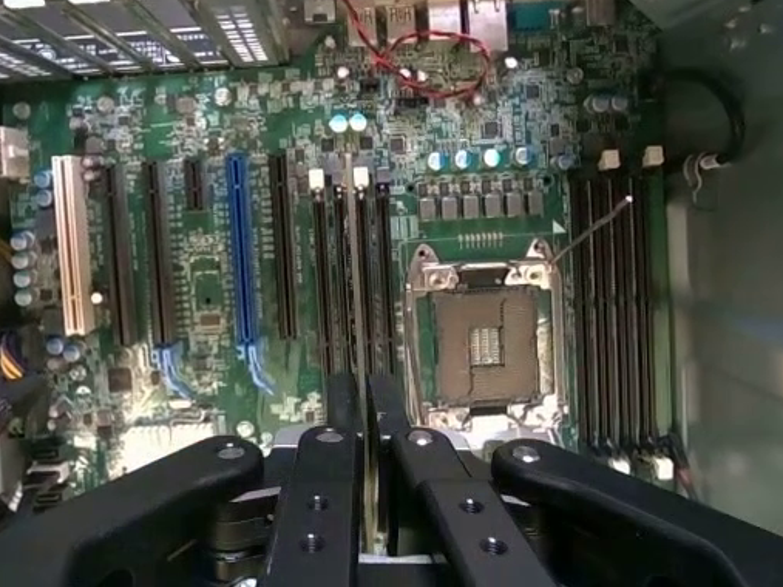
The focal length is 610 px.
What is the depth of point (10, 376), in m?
0.270
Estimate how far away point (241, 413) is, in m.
0.305
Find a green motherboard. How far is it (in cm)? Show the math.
Pixel: (224, 234)
Edges: (29, 267), (663, 218)
Span in the image = √((663 − 29)² + (267 − 218)²) = 636 px
Actual span ≈ 31.5 cm
Depth = focal length × actual span / span in the image = 610 × 31.5 / 636 = 30.2 cm
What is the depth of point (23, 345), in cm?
28.3
